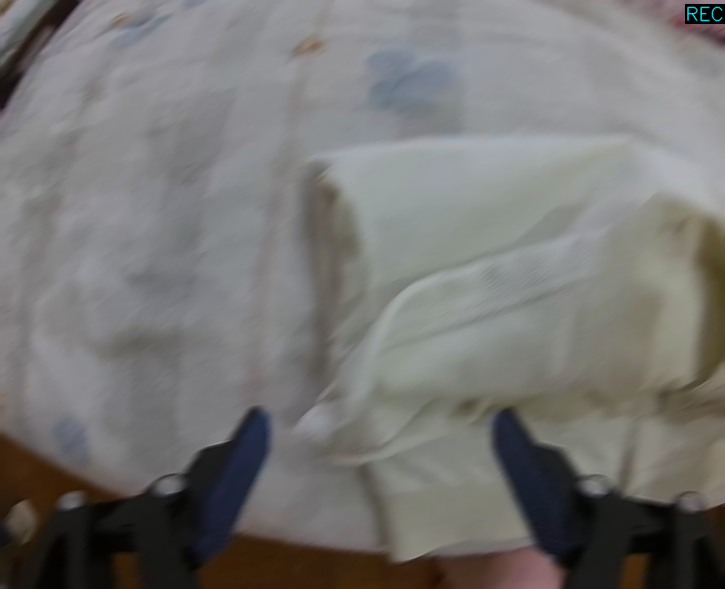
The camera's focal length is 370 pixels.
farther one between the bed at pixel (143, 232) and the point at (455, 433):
bed at pixel (143, 232)
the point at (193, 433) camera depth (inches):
10.0
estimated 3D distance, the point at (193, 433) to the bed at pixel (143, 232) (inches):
7.2
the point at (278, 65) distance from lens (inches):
12.3
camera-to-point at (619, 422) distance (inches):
8.5
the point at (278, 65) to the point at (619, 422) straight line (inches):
17.4
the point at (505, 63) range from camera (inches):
11.3
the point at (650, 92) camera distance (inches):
11.0
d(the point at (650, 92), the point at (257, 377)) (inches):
20.1
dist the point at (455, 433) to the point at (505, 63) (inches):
13.1
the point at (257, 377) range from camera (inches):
10.2
